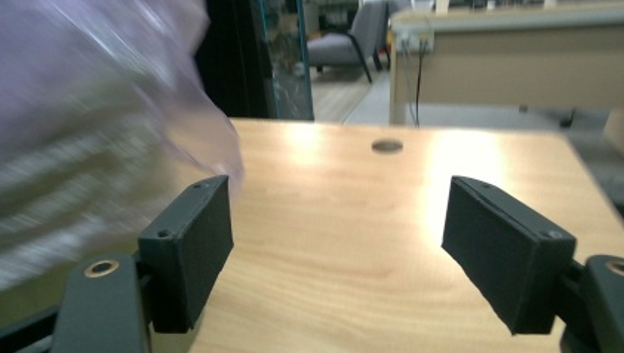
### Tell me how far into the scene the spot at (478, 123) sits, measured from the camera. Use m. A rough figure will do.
~2.2 m

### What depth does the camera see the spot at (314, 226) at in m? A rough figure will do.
~0.4 m

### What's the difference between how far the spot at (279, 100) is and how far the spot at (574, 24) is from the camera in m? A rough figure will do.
~0.6 m

